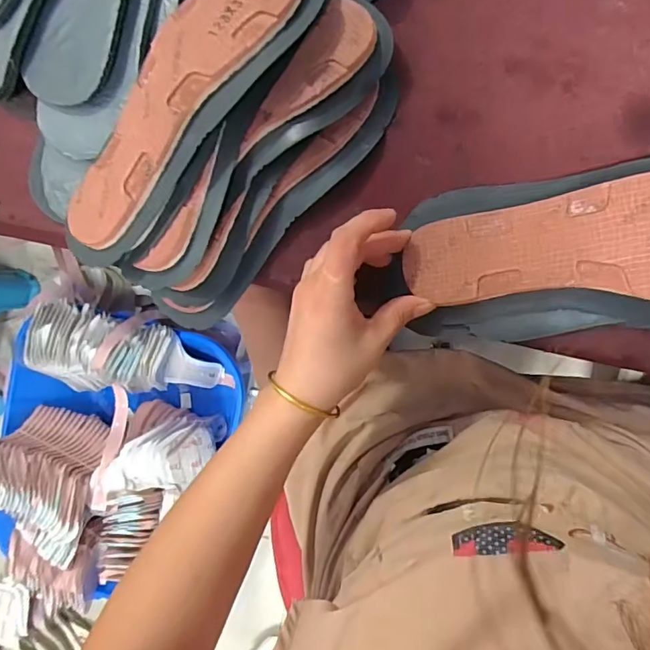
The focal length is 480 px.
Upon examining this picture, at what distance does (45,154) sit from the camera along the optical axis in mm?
393

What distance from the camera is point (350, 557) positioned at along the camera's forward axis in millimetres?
378

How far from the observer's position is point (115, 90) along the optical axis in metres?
0.37

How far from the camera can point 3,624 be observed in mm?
1119

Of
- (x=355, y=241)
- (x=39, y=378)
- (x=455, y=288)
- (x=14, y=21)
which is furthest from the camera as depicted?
(x=39, y=378)

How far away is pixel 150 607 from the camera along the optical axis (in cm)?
28.4

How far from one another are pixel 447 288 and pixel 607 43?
200 mm

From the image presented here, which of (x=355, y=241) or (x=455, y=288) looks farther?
(x=455, y=288)

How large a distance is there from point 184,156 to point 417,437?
0.30m

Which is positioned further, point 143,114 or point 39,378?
point 39,378

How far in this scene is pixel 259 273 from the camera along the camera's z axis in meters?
0.38

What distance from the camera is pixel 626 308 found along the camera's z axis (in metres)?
0.32

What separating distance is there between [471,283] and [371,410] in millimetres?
183

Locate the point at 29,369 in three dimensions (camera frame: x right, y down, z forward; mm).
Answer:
(-611, 93, 1048)

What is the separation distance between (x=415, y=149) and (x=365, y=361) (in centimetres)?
16.0

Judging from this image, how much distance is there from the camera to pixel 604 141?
0.32m

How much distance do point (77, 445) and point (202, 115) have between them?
95.1 centimetres

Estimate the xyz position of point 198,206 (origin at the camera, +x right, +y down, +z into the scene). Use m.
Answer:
(-0.087, -0.083, 0.341)

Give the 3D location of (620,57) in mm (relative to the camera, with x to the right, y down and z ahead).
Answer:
(203, -184, 313)

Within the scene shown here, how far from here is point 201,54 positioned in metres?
0.31

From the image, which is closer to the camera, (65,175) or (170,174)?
(170,174)

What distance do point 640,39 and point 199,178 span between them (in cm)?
31.7

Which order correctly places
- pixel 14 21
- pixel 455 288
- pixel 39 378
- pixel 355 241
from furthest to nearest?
1. pixel 39 378
2. pixel 14 21
3. pixel 455 288
4. pixel 355 241
